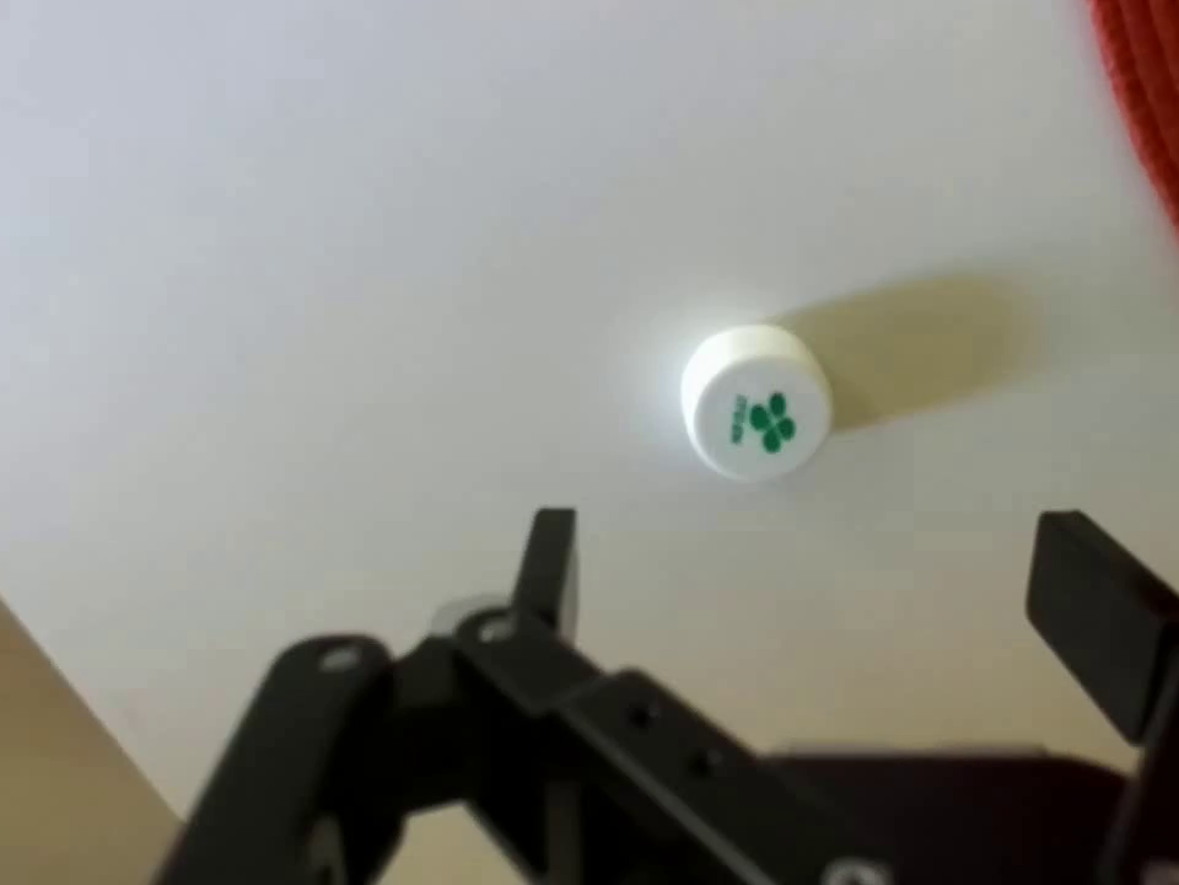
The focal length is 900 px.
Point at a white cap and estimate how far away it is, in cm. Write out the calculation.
Location: (755, 389)
Edge pixels: (741, 327), (771, 477)
Size in pixels = √((771 - 741)² + (477 - 327)²) = 153 px
Physical size ≈ 3.2 cm
Depth = focal length × physical size / size in pixels = 900 × 3.2 / 153 = 18.8 cm
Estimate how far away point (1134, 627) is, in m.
0.130
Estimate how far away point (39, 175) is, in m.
0.180
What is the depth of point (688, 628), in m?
0.224
